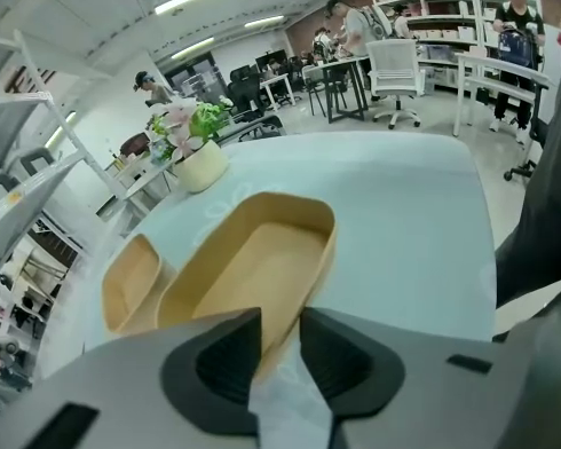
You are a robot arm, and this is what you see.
Please compare the surface at [133, 298] and the surface at [210, 96] and say which is nearer to the camera. The surface at [133, 298].
Depth of the surface at [279, 143] from the viewer? Answer in inches. Roughly is fine. 15 in.
What is the depth value of the surface at [244, 275]? Answer in inches. Roughly is fine. 6 in.
In this picture, how far from the camera is the surface at [307, 159]? Answer in inches. Roughly is fine. 11 in.
